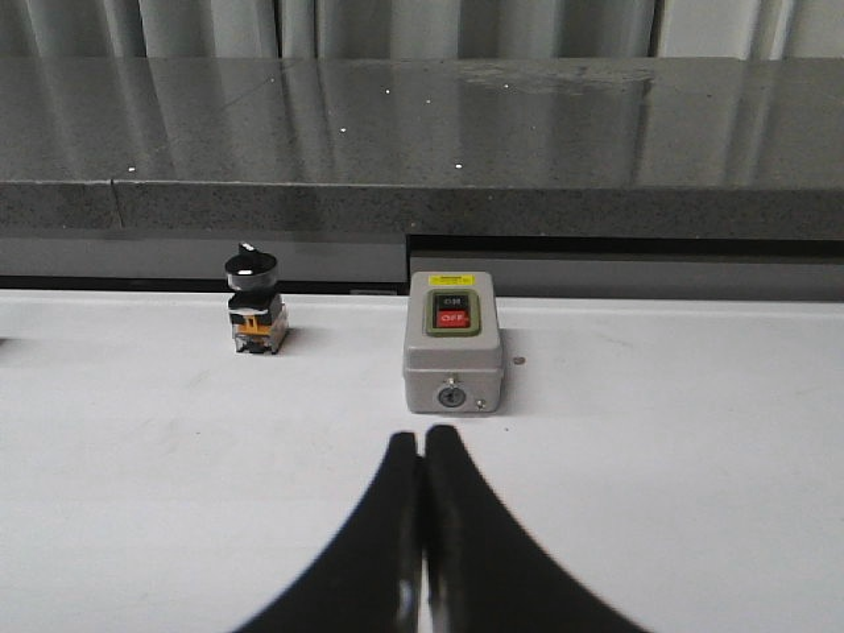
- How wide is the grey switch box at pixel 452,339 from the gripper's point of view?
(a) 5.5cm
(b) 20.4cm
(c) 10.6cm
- a
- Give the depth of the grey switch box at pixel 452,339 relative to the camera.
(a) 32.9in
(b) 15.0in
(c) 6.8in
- b
